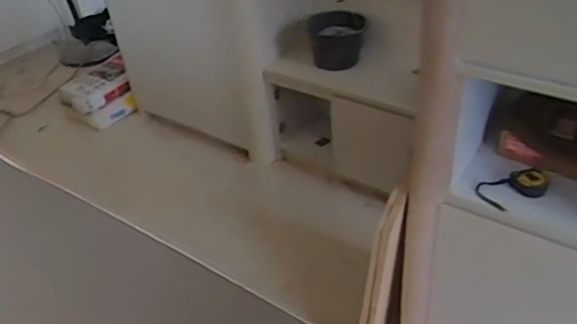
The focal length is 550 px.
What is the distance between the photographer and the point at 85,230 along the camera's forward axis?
1113 millimetres

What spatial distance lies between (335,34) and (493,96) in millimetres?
1217

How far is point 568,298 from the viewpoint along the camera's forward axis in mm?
1241

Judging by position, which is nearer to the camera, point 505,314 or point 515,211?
point 515,211

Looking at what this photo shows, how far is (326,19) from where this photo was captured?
232.9 centimetres

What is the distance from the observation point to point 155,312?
41.05 inches

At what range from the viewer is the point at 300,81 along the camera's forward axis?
2.393m

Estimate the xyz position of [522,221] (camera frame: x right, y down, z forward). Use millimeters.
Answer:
(506, 129, 1185)

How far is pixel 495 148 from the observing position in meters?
1.367

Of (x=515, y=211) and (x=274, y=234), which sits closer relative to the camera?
(x=515, y=211)

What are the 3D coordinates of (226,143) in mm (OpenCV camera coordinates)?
(-317, -95, 2817)

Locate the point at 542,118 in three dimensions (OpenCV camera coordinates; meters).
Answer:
(0.603, -0.103, 1.297)

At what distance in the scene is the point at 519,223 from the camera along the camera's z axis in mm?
1189

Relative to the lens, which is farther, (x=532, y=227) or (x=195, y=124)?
(x=195, y=124)

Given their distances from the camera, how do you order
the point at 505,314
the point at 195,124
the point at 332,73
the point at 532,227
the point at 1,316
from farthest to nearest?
the point at 195,124 > the point at 332,73 > the point at 505,314 > the point at 532,227 > the point at 1,316

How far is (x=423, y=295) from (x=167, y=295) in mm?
754

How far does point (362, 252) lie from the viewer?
6.708ft

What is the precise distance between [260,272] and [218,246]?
203mm

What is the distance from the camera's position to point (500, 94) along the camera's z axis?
121.1cm

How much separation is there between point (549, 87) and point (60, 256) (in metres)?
0.996

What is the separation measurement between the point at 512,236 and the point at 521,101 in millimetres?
306

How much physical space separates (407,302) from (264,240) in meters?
0.744

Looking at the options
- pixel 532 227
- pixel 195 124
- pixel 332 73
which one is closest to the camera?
pixel 532 227
